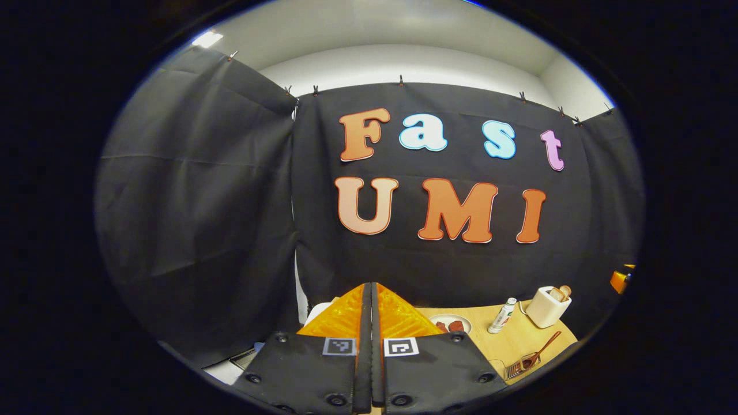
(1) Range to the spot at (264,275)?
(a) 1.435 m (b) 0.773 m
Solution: b
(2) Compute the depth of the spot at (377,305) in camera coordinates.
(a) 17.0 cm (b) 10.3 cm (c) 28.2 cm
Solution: b
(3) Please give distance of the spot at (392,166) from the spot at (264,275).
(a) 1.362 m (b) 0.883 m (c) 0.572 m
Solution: b
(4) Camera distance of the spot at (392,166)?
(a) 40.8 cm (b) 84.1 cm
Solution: b
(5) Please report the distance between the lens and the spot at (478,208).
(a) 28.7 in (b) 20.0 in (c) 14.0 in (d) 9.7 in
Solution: a
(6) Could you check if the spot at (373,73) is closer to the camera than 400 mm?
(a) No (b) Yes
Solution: a
